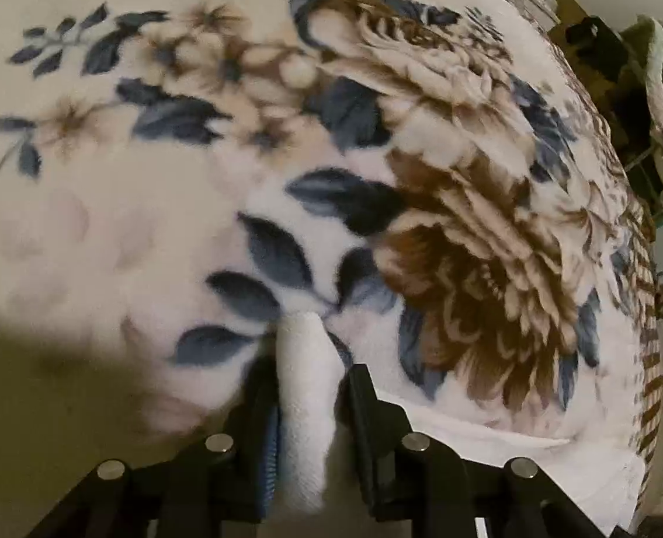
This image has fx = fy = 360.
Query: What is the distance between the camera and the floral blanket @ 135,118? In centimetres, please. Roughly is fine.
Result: Roughly 13 centimetres
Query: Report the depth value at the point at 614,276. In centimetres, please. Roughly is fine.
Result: Roughly 27 centimetres
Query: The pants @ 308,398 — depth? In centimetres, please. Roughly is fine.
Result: Roughly 11 centimetres
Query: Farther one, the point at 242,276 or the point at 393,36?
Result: The point at 393,36
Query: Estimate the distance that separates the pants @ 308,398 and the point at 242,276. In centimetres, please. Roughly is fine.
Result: Roughly 5 centimetres
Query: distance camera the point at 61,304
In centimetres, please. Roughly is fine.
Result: Roughly 10 centimetres
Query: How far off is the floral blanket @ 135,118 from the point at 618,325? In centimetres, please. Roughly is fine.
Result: Roughly 40 centimetres
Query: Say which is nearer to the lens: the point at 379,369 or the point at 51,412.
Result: The point at 51,412
